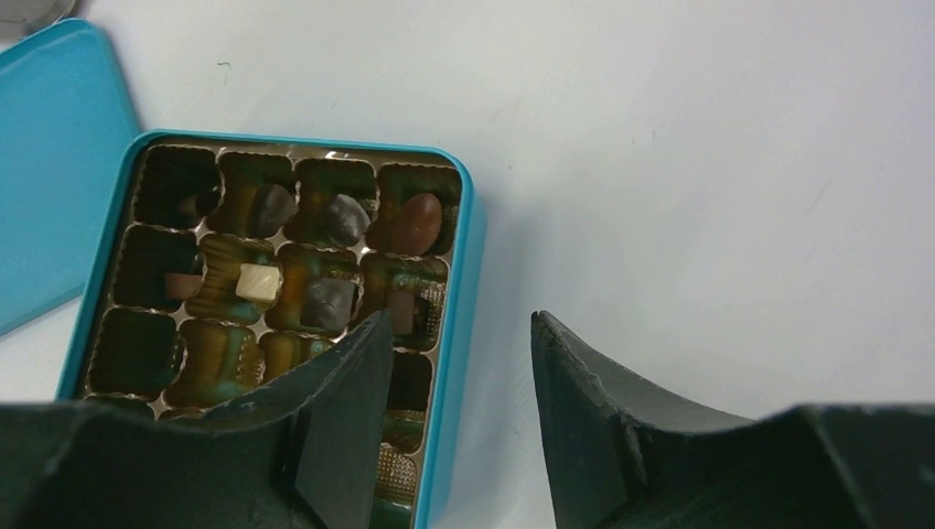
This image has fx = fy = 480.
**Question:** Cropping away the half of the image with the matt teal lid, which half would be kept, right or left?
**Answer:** right

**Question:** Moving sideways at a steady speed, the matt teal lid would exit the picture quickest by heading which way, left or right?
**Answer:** left

